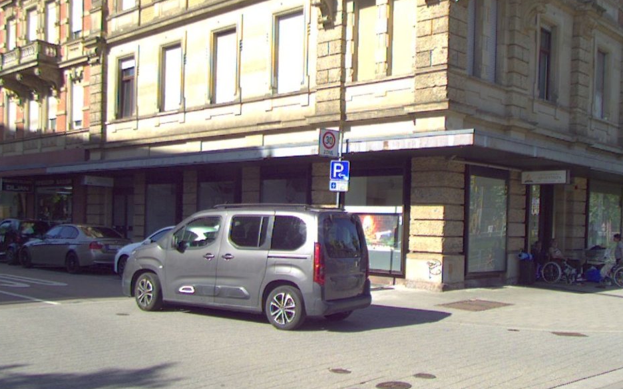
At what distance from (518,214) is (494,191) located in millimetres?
932

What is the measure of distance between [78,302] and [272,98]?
9841 mm

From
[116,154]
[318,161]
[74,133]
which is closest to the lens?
[318,161]

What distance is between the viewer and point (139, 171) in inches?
950

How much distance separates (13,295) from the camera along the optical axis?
12.6m

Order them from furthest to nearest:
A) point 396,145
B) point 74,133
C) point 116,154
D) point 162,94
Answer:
point 74,133
point 116,154
point 162,94
point 396,145

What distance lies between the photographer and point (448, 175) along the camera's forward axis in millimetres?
15704

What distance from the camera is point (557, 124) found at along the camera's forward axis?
20315mm

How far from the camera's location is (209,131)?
2145 centimetres

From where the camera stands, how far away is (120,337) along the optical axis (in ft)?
27.6

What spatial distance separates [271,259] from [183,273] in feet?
5.79

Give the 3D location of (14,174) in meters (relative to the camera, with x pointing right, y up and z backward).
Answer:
(-12.22, 0.78, -26.94)

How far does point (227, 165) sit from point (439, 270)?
7.68 metres

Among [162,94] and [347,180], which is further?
[162,94]

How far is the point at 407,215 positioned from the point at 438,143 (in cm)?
287

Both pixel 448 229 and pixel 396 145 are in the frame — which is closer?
pixel 396 145

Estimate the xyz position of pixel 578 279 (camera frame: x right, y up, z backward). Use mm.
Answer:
(7798, -2411, -19437)

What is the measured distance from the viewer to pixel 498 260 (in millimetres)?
17577

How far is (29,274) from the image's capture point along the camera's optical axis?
17495 millimetres

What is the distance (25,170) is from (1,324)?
18621 millimetres

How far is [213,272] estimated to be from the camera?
404 inches

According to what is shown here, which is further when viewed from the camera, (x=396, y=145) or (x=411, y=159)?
(x=411, y=159)

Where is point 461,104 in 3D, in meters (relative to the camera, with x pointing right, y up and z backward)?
(3.53, 2.02, -15.82)
